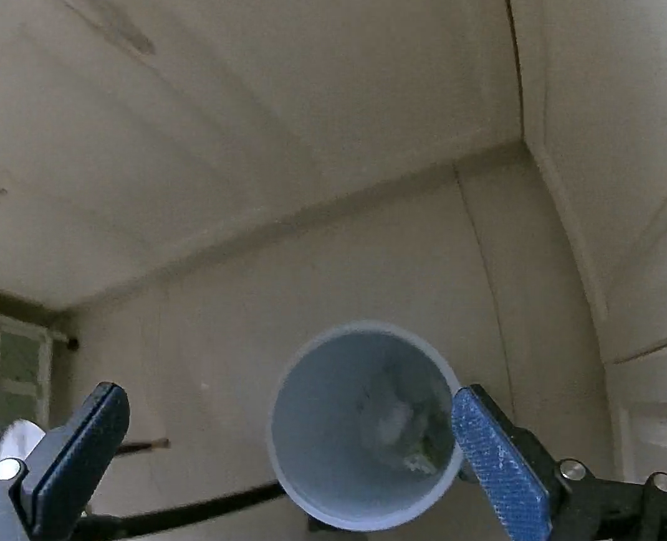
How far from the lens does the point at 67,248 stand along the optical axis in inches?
28.86

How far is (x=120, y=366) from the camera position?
1.003 metres

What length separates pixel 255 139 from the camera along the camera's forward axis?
1.849 feet

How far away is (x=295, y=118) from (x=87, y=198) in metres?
0.410

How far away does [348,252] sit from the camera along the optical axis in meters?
0.811

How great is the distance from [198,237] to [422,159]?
1.607 feet

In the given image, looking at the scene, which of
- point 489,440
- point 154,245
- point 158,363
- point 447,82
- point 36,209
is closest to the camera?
point 489,440

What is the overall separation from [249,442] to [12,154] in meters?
0.749

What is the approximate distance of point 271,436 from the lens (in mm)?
463

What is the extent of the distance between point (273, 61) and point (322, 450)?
21.41 inches

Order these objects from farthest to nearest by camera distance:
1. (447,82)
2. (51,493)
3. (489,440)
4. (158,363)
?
1. (158,363)
2. (447,82)
3. (489,440)
4. (51,493)

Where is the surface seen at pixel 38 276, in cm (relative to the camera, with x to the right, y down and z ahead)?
(-79.4, 1.2, 81.9)

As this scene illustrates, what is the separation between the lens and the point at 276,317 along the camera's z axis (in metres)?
0.839

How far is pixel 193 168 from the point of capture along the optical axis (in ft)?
1.949

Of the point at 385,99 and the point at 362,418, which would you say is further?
the point at 362,418

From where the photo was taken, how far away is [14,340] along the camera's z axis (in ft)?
3.011

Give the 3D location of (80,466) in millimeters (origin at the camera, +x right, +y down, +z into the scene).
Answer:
(-59, 47, 68)

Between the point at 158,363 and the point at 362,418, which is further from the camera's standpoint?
the point at 158,363

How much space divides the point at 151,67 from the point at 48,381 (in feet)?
3.731

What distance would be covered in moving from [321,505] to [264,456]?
0.404 m

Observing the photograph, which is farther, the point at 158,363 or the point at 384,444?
the point at 158,363

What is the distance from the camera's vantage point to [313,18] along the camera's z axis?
380 millimetres

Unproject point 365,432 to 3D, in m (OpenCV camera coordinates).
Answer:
(0.058, 0.266, 0.596)
